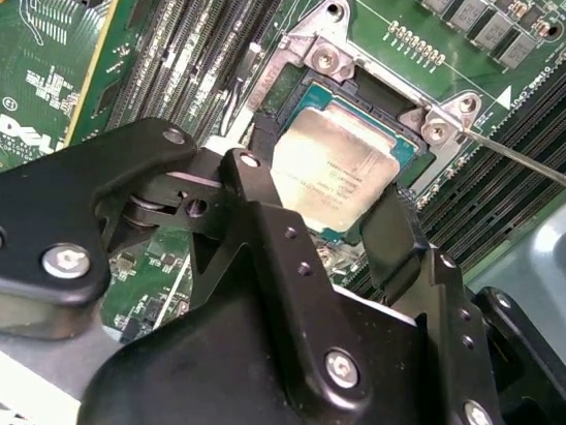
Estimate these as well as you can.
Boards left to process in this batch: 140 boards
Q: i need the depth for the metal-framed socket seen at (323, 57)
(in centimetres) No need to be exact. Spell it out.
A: Thirteen centimetres.
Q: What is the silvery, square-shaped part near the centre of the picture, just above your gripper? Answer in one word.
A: CPU
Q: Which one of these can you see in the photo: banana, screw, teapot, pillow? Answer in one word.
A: Screw
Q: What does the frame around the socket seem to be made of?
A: It seems to be made of metal.
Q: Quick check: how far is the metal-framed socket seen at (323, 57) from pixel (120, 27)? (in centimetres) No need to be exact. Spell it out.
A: Six centimetres.
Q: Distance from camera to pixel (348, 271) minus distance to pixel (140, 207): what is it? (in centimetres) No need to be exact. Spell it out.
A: Nine centimetres.
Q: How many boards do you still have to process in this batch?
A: 140 boards
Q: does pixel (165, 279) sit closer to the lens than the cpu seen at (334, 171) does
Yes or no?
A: No.
